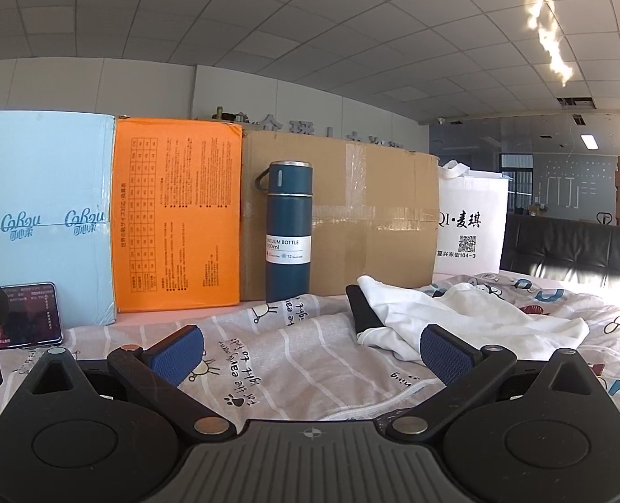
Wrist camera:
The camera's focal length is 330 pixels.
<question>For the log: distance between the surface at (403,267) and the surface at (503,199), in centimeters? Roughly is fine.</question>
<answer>32</answer>
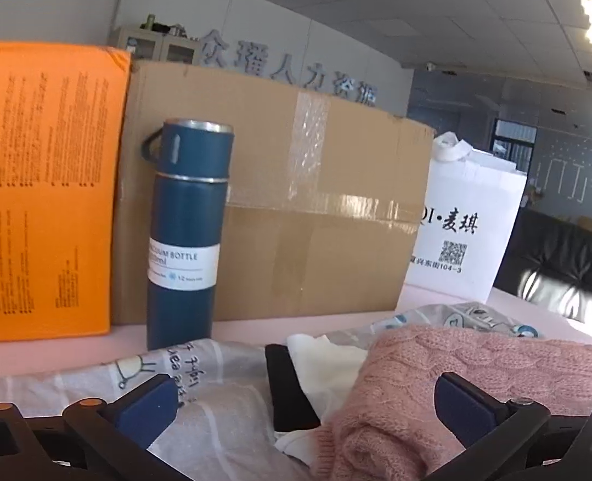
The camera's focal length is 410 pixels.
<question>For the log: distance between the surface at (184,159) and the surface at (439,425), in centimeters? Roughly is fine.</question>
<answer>27</answer>
